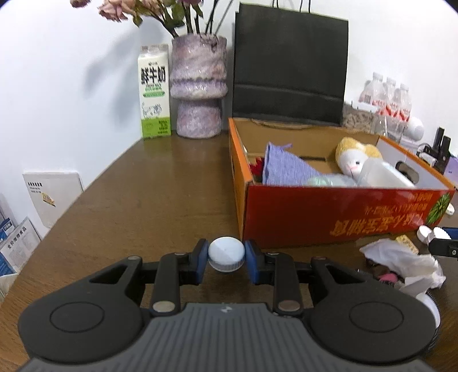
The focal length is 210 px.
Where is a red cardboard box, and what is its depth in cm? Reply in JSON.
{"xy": [275, 216], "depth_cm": 17.5}
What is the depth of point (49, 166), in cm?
66.4
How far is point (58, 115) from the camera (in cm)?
55.5
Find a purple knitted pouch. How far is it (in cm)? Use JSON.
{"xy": [283, 169], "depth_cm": 26.7}
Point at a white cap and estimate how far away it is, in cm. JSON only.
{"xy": [226, 251], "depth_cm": 13.0}
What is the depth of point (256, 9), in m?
0.330
